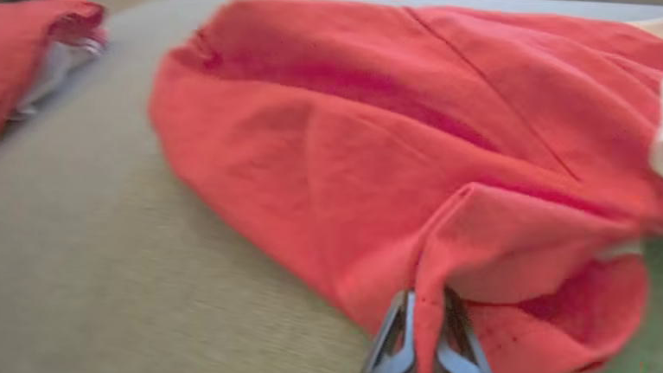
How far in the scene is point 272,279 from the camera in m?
0.17

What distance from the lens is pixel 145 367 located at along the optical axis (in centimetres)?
16.6

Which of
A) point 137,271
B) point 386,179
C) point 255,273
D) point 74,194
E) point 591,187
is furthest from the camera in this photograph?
point 74,194

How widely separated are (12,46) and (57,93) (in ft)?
0.12

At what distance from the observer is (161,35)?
16.29 inches

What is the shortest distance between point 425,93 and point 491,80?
2.5cm

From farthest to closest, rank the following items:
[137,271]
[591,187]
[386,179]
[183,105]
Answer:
[183,105]
[137,271]
[386,179]
[591,187]

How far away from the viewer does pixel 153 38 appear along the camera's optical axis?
414mm

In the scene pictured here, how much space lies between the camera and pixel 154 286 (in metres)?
0.19

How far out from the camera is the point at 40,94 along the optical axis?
0.35 meters

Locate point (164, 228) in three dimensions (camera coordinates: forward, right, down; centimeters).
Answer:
(21.6, -7.6, 2.0)

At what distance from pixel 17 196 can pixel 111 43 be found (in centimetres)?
20.0

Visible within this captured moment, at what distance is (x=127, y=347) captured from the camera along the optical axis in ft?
0.58

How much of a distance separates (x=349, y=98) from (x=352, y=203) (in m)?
0.05

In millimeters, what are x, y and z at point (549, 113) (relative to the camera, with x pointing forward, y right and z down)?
(150, 79, -27)

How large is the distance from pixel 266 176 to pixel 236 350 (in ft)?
0.23

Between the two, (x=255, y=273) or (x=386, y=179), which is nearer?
(x=386, y=179)

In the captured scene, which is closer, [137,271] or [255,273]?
[255,273]

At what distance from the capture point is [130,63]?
37.8 cm

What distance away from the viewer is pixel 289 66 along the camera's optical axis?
0.699 ft

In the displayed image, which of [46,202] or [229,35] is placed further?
[46,202]

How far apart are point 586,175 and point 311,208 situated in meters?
0.10

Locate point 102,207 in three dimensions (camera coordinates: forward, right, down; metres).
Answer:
(0.242, -0.114, 0.012)
